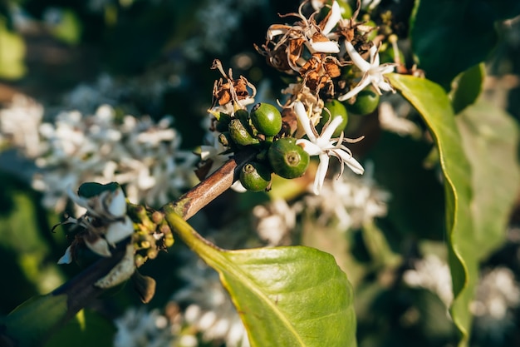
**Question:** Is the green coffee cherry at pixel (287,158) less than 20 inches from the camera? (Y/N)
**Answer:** Y.

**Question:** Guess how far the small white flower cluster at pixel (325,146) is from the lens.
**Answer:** Roughly 9.2 inches.

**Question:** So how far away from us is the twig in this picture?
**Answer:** Roughly 8.5 inches.

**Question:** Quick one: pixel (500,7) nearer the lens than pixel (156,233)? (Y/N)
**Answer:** N.

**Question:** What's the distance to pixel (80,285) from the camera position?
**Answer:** Roughly 8.1 inches.

